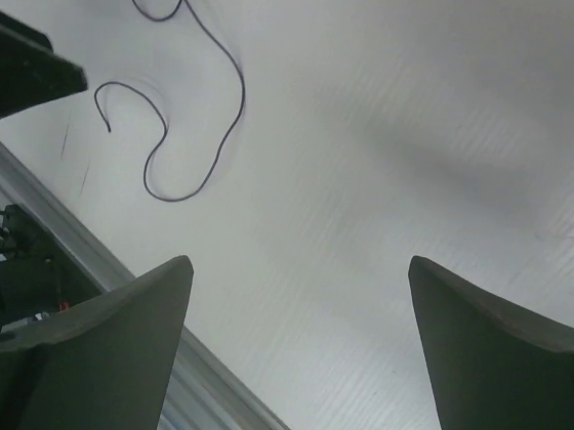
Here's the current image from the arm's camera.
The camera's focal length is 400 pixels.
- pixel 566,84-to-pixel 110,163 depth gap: 0.181 metres.
